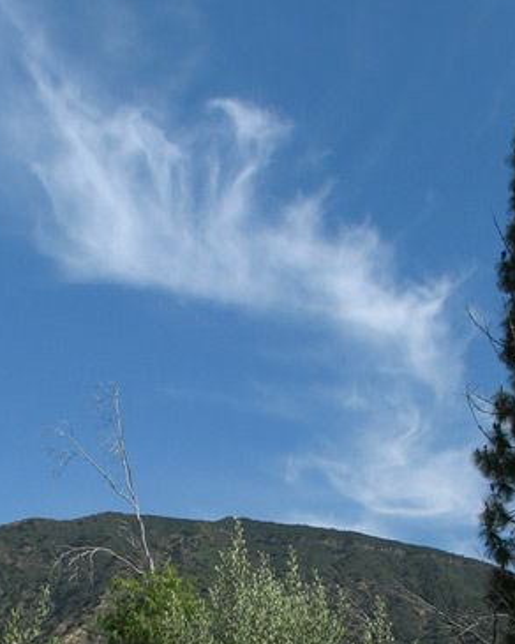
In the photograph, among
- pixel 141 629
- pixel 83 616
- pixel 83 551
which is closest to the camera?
pixel 141 629

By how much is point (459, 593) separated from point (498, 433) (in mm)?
37287

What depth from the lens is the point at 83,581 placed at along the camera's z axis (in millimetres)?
64826

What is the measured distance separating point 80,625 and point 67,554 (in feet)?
108

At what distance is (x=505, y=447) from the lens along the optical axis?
19.6 metres

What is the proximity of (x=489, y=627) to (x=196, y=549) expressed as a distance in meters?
55.9

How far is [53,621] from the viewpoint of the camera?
5785 cm

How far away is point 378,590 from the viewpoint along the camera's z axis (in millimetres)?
66903

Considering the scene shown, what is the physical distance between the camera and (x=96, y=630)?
173ft

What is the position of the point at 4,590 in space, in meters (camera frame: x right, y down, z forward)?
(-19.59, 20.80, 63.82)

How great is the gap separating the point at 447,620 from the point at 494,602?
131cm

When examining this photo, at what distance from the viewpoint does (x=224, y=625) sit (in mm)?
11448

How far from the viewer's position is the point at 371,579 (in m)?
70.3

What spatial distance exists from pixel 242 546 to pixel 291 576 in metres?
0.88

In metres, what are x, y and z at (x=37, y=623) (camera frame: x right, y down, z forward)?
(-2.40, 3.30, 8.96)

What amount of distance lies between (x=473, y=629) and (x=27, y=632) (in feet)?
44.3

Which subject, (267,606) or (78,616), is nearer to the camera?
(267,606)

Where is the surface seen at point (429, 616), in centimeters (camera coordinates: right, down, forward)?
(1260, 2159, 5890)

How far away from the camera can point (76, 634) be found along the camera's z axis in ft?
175

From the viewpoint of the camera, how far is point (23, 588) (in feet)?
209

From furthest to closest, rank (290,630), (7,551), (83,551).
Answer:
(7,551), (83,551), (290,630)

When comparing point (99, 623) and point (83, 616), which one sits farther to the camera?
point (83, 616)

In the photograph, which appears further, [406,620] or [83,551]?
[406,620]
